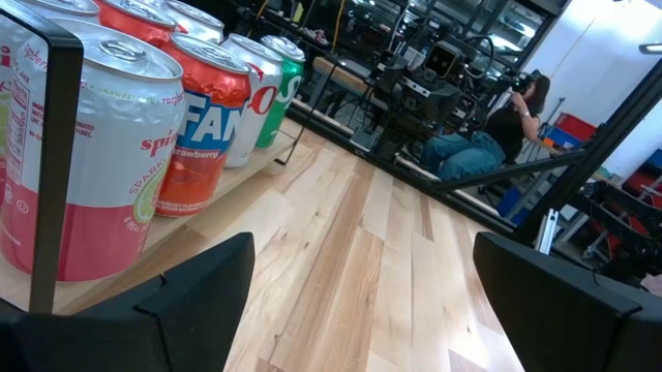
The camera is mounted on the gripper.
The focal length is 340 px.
the spot at pixel (x=190, y=234) depth value:
340 mm.
the spot at pixel (x=80, y=168) z-depth:
151 mm.
closer to viewer the spot at pixel (x=380, y=169) vs the spot at pixel (x=122, y=211):
The spot at pixel (x=122, y=211).
camera depth of the spot at pixel (x=641, y=92):
661 mm.
